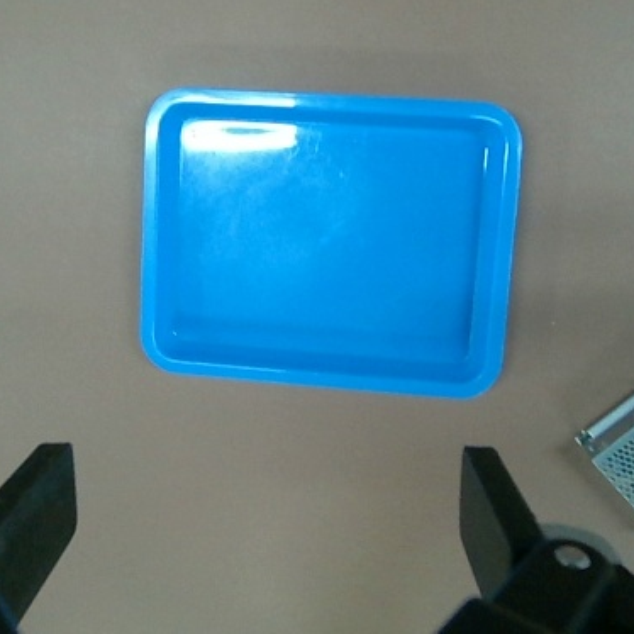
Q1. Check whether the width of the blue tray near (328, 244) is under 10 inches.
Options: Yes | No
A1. No

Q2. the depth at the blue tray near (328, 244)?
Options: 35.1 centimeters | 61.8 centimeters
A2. 61.8 centimeters

